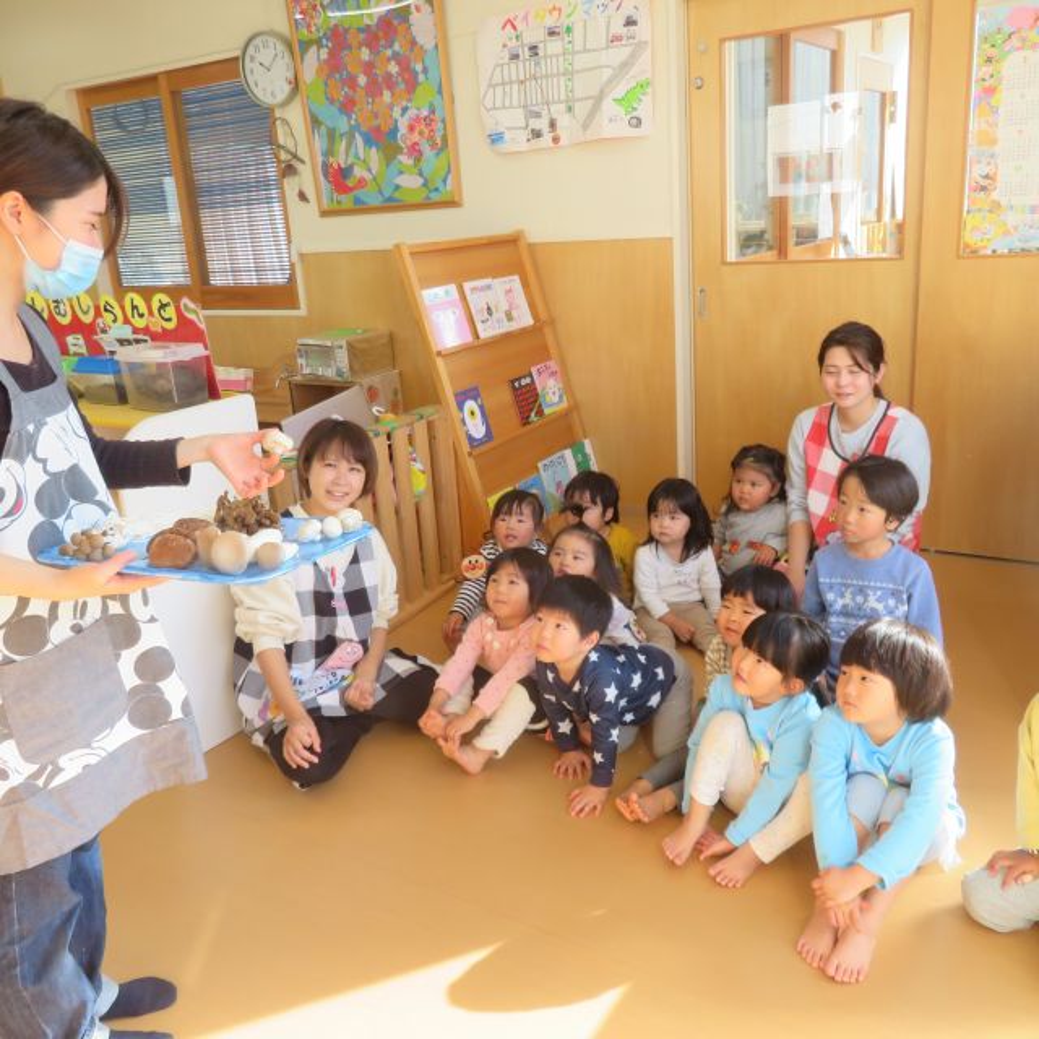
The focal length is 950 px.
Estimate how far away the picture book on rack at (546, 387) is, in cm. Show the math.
Edges: (542, 362), (557, 412)
True span ≈ 20.3 cm
Span in pixels = √((557 - 542)² + (412 - 362)²) = 52 px
Depth = focal length × true span / span in pixels = 950 × 20.3 / 52 = 370.9 cm
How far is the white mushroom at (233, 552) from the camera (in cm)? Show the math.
Edges: (230, 530), (230, 574)
True span ≈ 5.8 cm
Span in pixels = 574 - 530 = 44 px
Depth = focal length × true span / span in pixels = 950 × 5.8 / 44 = 125.2 cm
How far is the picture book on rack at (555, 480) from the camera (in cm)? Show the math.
Edges: (557, 451), (557, 512)
True span ≈ 23.2 cm
Span in pixels = 512 - 451 = 61 px
Depth = focal length × true span / span in pixels = 950 × 23.2 / 61 = 361.3 cm
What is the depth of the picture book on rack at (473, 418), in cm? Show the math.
Edges: (465, 388), (483, 446)
True span ≈ 21.2 cm
Span in pixels = √((483 - 465)² + (446 - 388)²) = 61 px
Depth = focal length × true span / span in pixels = 950 × 21.2 / 61 = 330.2 cm
